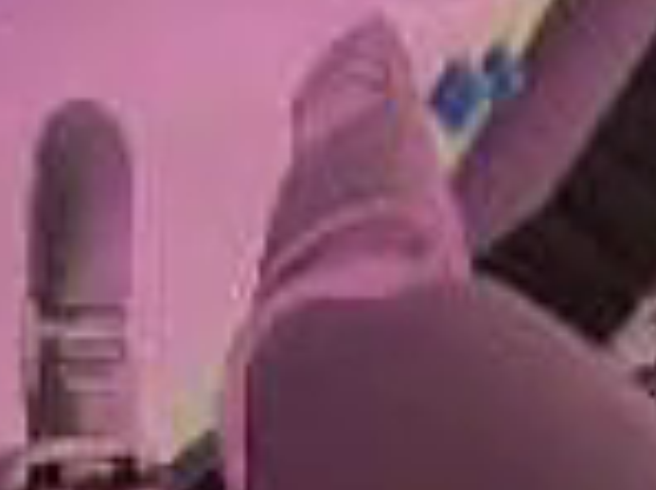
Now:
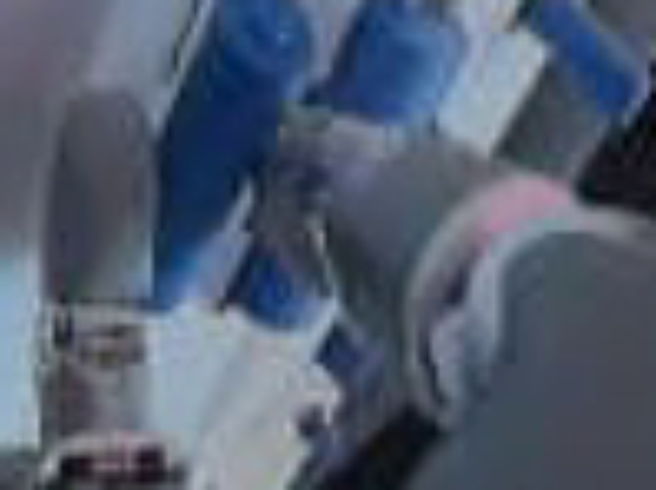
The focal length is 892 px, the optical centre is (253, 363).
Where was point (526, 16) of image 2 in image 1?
out of view
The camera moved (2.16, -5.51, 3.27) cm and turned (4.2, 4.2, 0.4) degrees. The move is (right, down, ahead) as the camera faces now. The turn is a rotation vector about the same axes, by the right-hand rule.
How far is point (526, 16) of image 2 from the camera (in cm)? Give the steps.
In image 1: out of view, so can't triangulate
Estimated depth ≈ 24.5 cm
